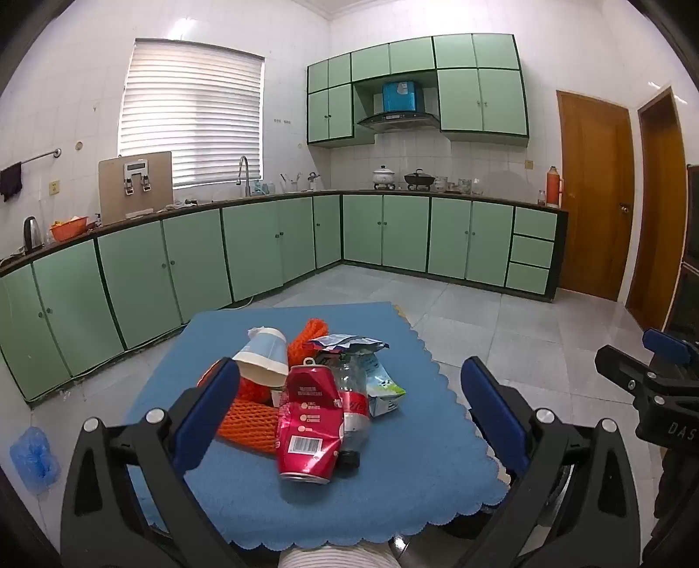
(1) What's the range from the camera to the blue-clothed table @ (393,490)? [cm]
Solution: About 24.3 cm
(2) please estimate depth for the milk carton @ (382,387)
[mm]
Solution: About 384 mm
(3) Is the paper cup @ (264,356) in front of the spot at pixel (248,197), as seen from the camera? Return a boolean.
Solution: True
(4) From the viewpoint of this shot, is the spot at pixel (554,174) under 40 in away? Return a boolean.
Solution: False
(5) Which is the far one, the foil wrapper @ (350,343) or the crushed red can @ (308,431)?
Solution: The foil wrapper
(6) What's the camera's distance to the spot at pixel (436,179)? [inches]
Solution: About 88.9 in
